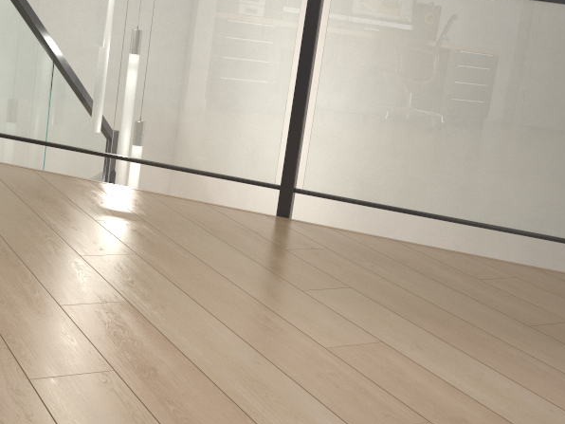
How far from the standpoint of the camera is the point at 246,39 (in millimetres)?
3240

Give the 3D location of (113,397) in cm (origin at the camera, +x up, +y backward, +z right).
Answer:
(-36, -165, -33)

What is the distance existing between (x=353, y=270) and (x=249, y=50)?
1024mm

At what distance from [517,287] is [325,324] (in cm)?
90

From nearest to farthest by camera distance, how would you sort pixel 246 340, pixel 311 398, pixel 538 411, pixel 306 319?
pixel 311 398 → pixel 538 411 → pixel 246 340 → pixel 306 319

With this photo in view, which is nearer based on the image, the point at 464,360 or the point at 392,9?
the point at 464,360

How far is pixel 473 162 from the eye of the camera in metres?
3.14

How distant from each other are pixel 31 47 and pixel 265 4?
1021 mm

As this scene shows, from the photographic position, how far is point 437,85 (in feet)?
10.2

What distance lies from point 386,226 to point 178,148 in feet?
5.39

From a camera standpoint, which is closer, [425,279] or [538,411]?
[538,411]

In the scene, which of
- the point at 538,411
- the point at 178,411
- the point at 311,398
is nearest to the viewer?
the point at 178,411

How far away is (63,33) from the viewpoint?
3.40 m

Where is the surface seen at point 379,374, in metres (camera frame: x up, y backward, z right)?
(-0.37, -1.96, 0.22)

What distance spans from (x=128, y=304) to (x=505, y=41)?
1719 mm

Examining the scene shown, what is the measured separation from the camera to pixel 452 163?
10.4 ft

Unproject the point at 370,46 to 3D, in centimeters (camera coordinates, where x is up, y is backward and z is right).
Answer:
(62, -314, 33)

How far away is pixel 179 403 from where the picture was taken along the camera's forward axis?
5.48 feet

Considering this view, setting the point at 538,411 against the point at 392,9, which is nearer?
the point at 538,411

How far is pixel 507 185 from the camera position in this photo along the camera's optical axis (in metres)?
3.13

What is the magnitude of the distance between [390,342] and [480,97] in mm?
1277

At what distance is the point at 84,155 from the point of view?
5.03 meters

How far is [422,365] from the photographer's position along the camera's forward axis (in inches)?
80.6
